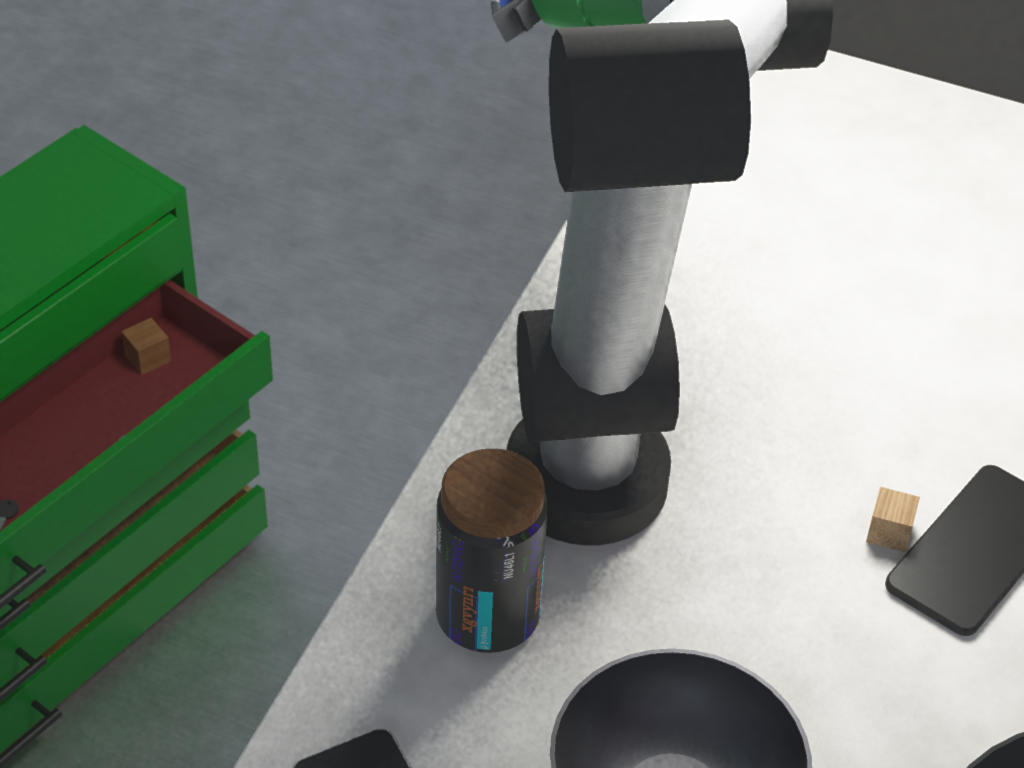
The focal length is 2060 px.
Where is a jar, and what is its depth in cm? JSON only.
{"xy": [490, 550], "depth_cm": 130.3}
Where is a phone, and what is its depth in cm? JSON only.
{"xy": [966, 554], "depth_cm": 145.1}
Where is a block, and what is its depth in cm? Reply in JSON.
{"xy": [892, 519], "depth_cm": 144.4}
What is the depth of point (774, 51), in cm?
138.7
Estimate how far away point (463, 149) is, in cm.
301.7
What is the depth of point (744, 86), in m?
1.114
